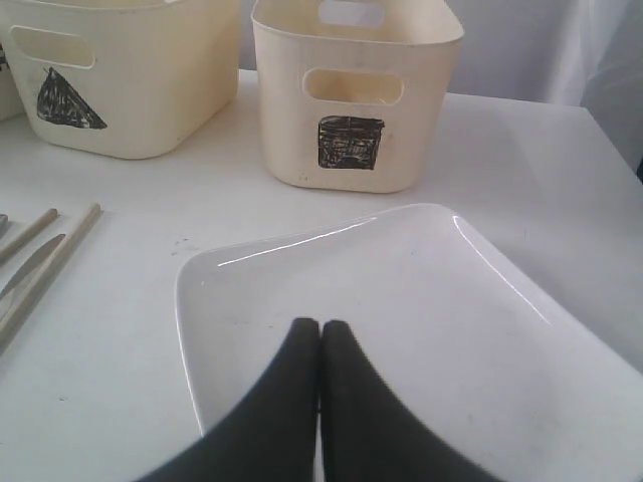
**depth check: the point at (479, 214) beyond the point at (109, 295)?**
yes

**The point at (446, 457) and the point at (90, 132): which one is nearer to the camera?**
point at (446, 457)

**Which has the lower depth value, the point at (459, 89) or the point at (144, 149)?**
point at (144, 149)

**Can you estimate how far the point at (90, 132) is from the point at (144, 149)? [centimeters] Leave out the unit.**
5.0

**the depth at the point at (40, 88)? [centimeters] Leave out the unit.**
45.4

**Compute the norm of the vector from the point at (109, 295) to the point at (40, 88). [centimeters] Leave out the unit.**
22.8

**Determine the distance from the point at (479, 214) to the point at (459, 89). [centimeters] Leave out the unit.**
39.1

